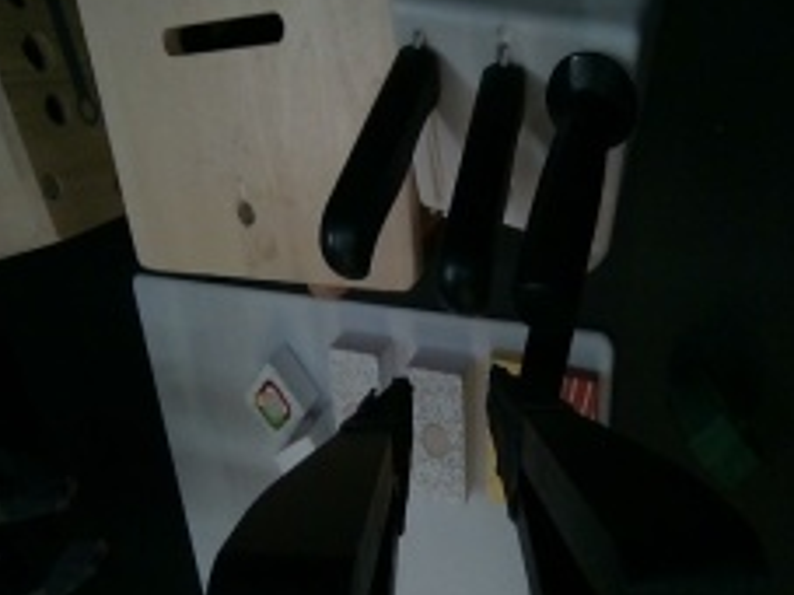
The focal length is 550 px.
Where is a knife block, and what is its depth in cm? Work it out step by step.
Position in the image: (501, 155)
Edge pixels: (398, 65), (633, 116)
Size in the image = √((633 - 398)² + (116 - 65)²) = 240 px
Actual size ≈ 6.3 cm
Depth = focal length · actual size / size in the image = 550 · 6.3 / 240 = 14.4 cm
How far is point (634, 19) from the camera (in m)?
0.131
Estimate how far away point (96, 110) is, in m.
0.279
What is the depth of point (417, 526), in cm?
39.6
